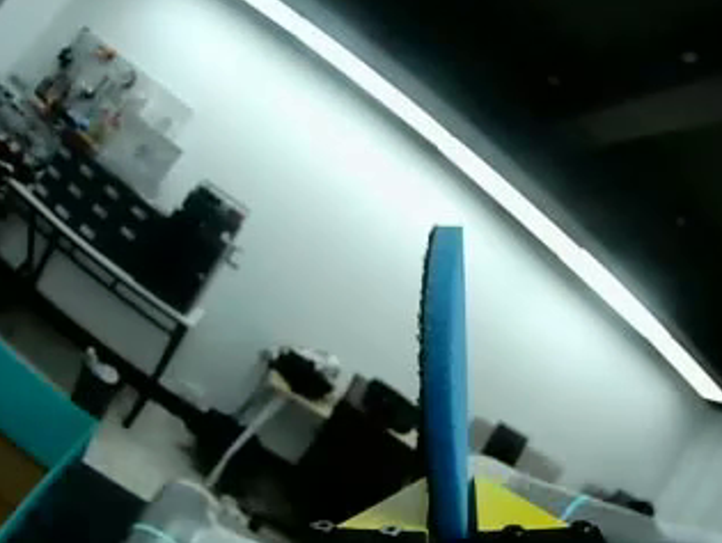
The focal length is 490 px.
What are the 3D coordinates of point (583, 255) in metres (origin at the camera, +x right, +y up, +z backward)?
(1.543, 0.123, -3.131)

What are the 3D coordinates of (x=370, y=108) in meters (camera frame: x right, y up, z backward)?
(0.034, 1.124, -3.233)

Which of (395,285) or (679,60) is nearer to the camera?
(679,60)

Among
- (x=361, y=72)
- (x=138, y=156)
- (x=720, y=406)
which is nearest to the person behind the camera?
(x=138, y=156)

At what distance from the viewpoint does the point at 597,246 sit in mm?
3129

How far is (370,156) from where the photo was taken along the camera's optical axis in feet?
10.589

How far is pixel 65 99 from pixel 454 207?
2915 mm

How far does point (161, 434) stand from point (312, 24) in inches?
101.50

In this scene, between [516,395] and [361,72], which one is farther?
[516,395]

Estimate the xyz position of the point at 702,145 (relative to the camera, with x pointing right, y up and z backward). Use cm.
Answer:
(203.7, 81.7, -234.9)

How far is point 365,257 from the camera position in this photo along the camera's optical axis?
320.9 cm

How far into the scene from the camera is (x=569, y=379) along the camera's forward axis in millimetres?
3612

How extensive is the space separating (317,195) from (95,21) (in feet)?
7.168

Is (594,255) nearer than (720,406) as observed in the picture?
Yes

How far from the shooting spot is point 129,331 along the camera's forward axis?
293.6 centimetres

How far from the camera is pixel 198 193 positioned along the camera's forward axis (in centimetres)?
264.1

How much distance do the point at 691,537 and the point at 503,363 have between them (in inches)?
125.93

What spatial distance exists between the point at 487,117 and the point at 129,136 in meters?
2.251

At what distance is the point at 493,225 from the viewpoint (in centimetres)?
344.4

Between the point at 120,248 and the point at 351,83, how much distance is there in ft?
6.101

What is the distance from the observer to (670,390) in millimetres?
3934

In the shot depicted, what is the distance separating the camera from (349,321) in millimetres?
3187

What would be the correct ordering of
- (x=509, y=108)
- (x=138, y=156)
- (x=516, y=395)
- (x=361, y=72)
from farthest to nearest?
(x=516, y=395)
(x=509, y=108)
(x=361, y=72)
(x=138, y=156)
